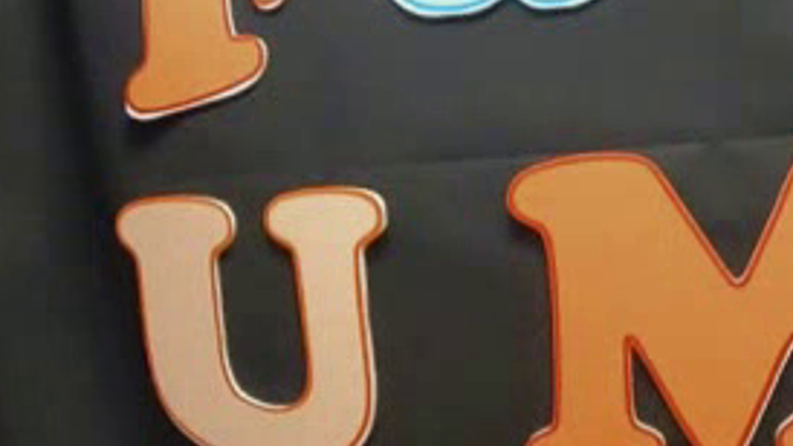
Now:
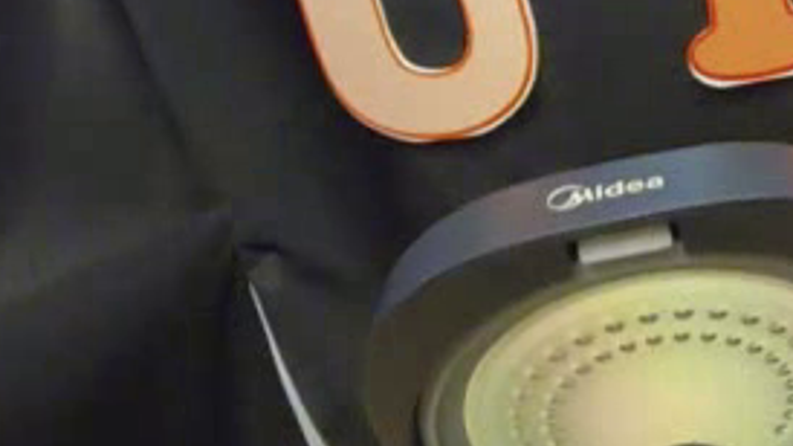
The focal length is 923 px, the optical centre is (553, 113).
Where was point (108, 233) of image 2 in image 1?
out of view
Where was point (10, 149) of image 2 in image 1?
out of view
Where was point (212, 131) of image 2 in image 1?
[18, 394]
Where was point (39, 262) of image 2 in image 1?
out of view
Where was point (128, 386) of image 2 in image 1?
out of view
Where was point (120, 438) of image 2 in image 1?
out of view
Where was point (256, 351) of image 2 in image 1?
out of view
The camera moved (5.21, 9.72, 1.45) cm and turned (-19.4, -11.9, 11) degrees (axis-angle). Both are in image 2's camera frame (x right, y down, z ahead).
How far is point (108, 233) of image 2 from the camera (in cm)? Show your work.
Same point in image 1: out of view, so can't triangulate
Estimated depth: about 93.6 cm
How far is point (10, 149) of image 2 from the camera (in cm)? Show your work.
Same point in image 1: out of view, so can't triangulate
Estimated depth: about 85.2 cm
